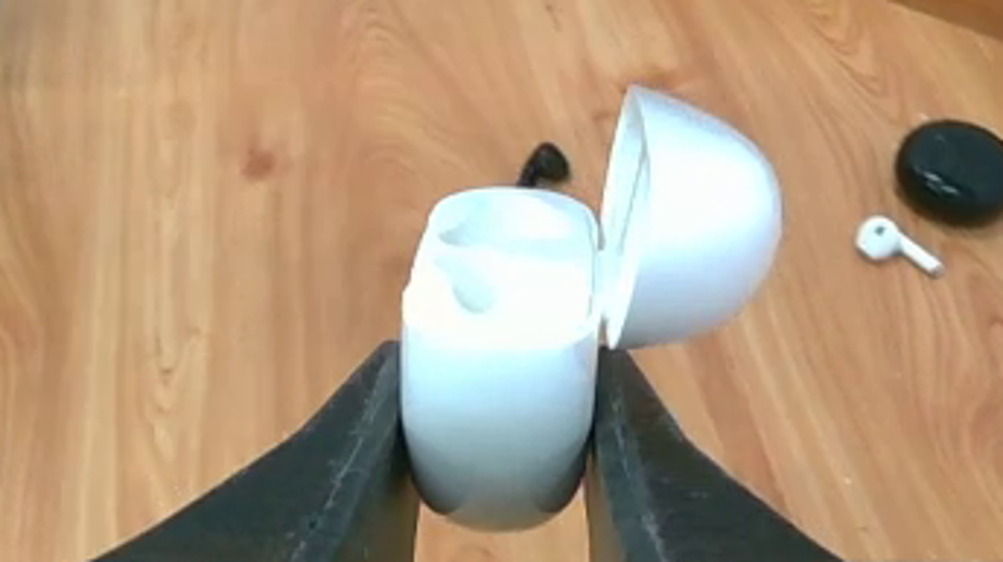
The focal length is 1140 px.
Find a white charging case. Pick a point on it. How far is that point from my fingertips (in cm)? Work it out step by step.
Where the fingertips would meet: pixel (504, 375), depth ≈ 14.9 cm
White charging case: pixel (520, 283), depth ≈ 11.3 cm
Ahead = object depth − fingertip depth = 11.3 − 14.9 = -3.6 cm
Right of the fingertips ≈ 0.3 cm
Down from the fingertips ≈ -1.4 cm
Total distance = √(ahead² + right² + down²) = √((-3.6)² + 0.3² + (-1.4)²) = 3.9 cm
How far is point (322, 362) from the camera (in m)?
0.39
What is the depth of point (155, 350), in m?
0.39
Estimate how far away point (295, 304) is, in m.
0.40
